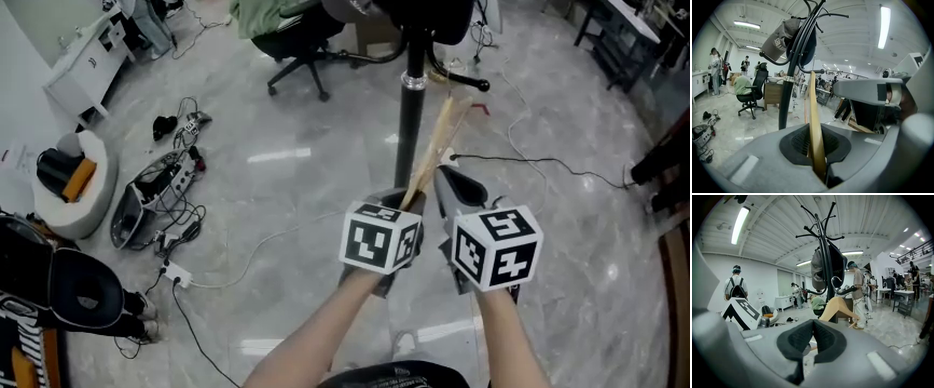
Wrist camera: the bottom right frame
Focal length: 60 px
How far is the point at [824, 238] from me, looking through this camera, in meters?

Depth: 0.264m.

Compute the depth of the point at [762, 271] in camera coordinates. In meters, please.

About 2.261m from the camera.

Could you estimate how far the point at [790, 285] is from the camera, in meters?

Around 4.214m.

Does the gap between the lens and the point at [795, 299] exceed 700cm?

No

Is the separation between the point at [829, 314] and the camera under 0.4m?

Yes

